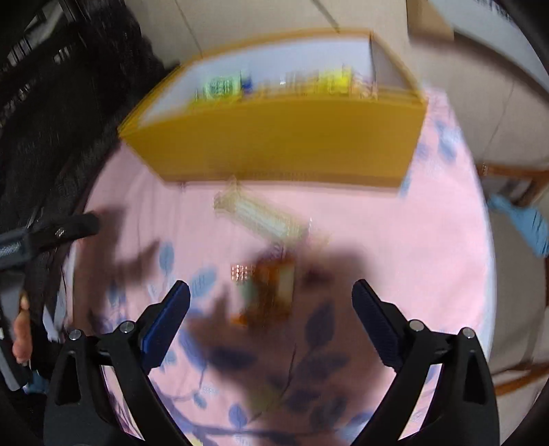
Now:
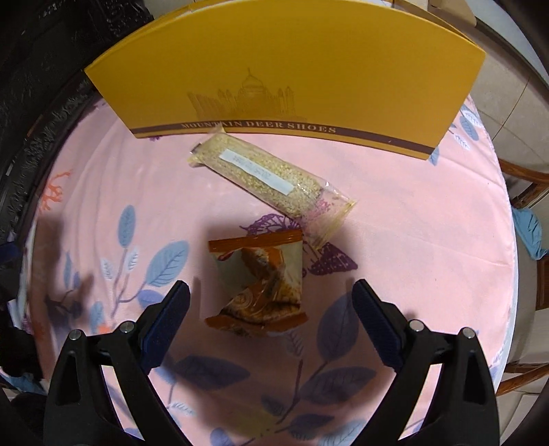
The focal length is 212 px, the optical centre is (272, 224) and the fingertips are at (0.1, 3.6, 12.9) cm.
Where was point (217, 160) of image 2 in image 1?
[233, 210]
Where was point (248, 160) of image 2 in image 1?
[254, 210]
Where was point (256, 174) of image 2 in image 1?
[260, 221]
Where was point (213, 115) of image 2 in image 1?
[227, 170]
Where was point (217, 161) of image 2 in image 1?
[233, 211]
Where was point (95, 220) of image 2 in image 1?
[138, 252]
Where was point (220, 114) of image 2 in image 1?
[232, 170]
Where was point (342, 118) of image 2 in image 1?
[328, 166]
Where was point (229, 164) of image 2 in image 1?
[242, 213]
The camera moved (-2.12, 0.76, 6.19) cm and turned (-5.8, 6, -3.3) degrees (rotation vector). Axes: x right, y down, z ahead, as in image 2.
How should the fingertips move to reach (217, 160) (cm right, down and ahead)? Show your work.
In image 1: (233, 210)
Lens distortion: too large to triangulate
Estimated depth ≈ 14.6 cm
Right of the camera ≈ -4.0 cm
Down from the camera ≈ -4.7 cm
Offset = (right, down, depth) − fingertips = (-4.0, -4.7, 14.6) − (0.1, 3.6, 12.9) = (-4.1, -8.3, 1.7) cm
Is that point where the fingertips would close? no
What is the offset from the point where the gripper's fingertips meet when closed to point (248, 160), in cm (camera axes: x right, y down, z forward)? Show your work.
In image 1: (254, 210)
Lens distortion: too large to triangulate
Estimated depth ≈ 13.8 cm
Right of the camera = (x − centre x) × depth ÷ focal length = (248 − 272) × 13.8 ÷ 212 = -1.6 cm
Down from the camera = (y − centre y) × depth ÷ focal length = (160 − 224) × 13.8 ÷ 212 = -4.2 cm
Offset = (right, down, depth) − fingertips = (-1.6, -4.2, 13.8) − (0.1, 3.6, 12.9) = (-1.7, -7.8, 0.9) cm
Is that point where the fingertips would close? no
